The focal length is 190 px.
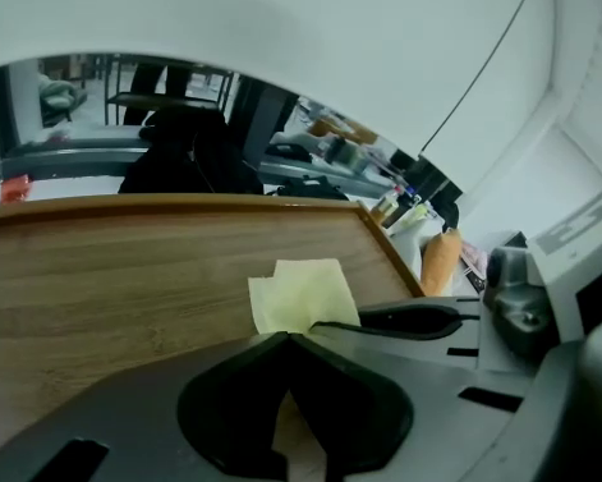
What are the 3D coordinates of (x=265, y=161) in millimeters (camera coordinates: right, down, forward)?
(-144, -328, 750)

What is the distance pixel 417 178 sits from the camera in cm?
156.9

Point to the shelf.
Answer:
[63,289]

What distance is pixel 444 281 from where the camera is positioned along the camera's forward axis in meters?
0.84

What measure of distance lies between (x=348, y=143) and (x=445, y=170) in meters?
0.71

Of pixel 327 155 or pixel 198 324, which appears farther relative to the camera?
pixel 327 155

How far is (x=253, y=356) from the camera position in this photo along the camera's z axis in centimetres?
7.2

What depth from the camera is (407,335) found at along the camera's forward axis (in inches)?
3.40

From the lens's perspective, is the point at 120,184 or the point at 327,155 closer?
the point at 120,184

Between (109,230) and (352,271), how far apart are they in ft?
0.71

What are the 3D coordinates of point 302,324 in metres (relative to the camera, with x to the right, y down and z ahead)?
(0.001, 0.056, 0.124)

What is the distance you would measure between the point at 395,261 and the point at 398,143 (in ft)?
2.39

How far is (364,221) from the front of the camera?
26.9 cm

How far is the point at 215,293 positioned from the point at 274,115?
54.2 cm

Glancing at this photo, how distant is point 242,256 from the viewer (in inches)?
5.80

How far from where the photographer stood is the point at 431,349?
7.2 centimetres

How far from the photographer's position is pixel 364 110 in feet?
1.78

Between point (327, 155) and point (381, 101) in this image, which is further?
point (327, 155)
